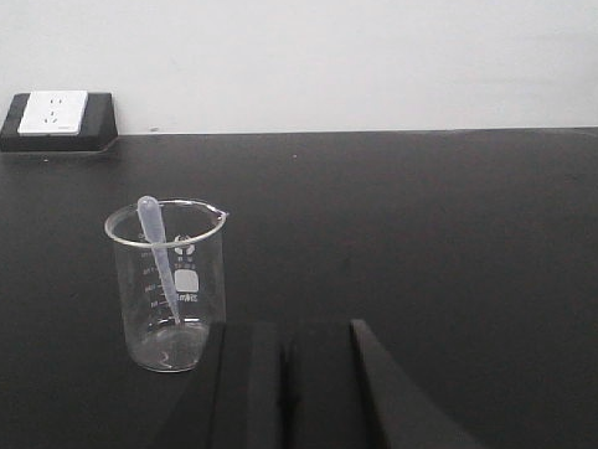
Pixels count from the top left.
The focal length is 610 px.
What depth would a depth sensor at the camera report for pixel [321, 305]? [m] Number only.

0.47

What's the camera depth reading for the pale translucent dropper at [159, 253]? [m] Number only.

0.36

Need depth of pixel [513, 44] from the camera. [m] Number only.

0.91

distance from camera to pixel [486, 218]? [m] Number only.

0.63

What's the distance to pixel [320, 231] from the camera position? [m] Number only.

0.61

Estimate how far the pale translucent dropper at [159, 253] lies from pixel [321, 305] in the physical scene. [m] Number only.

0.16

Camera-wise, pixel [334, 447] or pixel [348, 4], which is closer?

pixel [334, 447]

